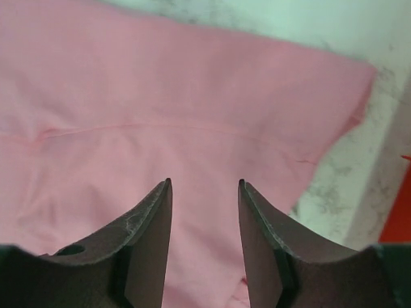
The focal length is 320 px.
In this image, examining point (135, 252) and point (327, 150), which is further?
point (327, 150)

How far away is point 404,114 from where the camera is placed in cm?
24.7

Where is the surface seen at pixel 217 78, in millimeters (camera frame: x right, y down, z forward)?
(9, -58, 244)

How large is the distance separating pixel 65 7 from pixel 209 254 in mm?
225

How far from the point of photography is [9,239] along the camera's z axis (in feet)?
0.861

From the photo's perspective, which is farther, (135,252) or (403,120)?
(403,120)

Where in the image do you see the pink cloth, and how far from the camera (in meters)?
(112, 97), 0.246 meters

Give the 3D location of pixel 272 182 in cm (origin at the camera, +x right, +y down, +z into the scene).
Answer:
(5.4, 2.3, 25.5)

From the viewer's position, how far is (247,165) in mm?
253

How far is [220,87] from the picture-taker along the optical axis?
0.245m

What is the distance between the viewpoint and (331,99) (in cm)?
24.6

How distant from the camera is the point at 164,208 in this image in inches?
4.77

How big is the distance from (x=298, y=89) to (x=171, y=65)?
101mm

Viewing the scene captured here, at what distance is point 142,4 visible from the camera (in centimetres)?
23.6

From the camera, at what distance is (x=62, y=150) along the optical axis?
252mm

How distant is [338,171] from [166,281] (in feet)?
0.554

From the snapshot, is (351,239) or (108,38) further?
(351,239)
